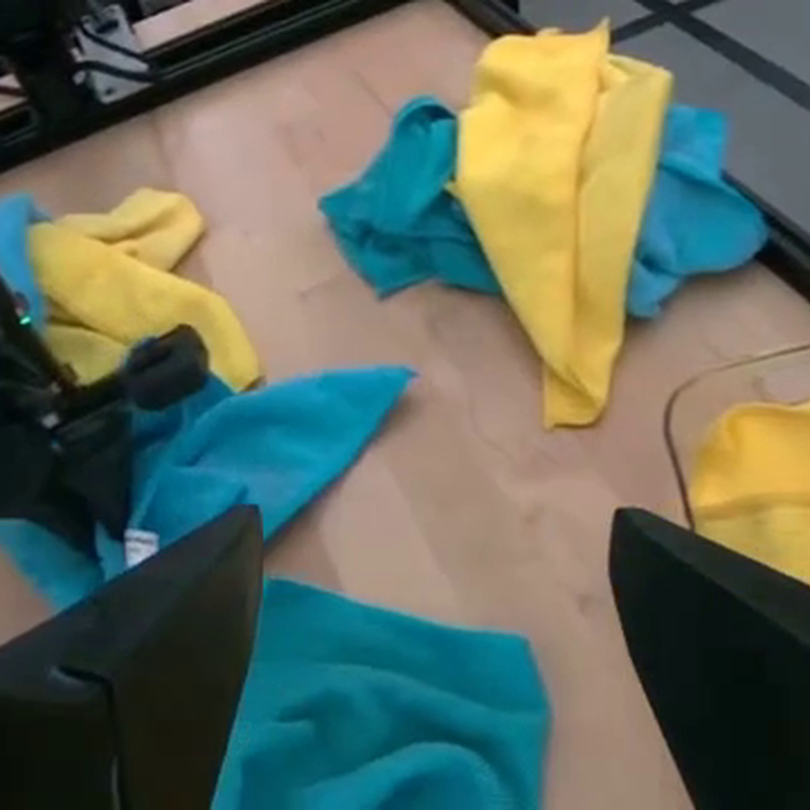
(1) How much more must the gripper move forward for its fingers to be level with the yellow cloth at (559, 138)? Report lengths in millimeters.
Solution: 352 millimeters
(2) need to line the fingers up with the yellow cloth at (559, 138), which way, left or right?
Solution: right
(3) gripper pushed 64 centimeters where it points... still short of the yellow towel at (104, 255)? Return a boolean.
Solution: false
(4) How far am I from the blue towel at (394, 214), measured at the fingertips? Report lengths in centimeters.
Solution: 37 centimeters
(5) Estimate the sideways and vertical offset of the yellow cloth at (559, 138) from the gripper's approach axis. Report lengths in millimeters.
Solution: right 93 millimeters, up 54 millimeters
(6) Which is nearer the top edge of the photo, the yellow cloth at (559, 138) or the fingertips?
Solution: the yellow cloth at (559, 138)
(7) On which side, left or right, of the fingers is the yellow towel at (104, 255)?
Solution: left
